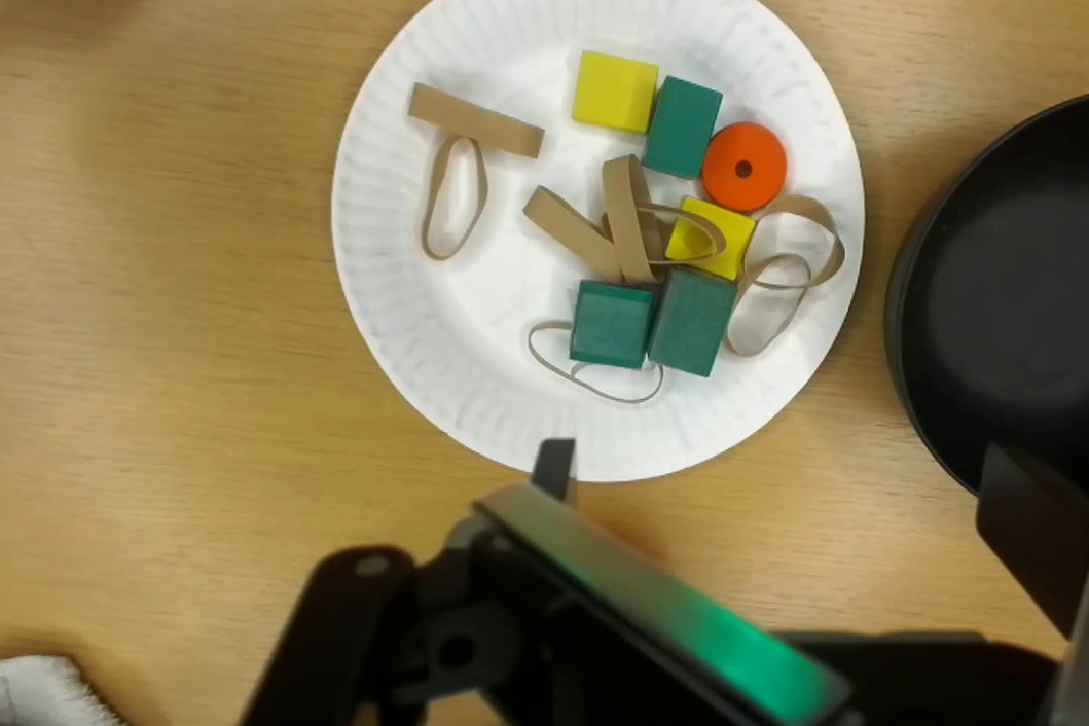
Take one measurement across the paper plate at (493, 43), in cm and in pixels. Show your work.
True size: about 22.9 cm
Opposite edges: (333, 233), (863, 233)
Size in pixels = 863 - 333 = 530 px
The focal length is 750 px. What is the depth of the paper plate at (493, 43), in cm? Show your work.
Distance from the camera = focal length * true size / size in pixels = 750 * 22.9 / 530 = 32.4 cm
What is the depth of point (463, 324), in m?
0.345
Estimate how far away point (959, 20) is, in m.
0.324
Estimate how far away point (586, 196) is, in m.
0.336
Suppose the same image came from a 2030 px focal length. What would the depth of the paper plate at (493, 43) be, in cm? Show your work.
Distance from the camera = focal length * true size / size in pixels = 2030 * 22.9 / 530 = 87.7 cm
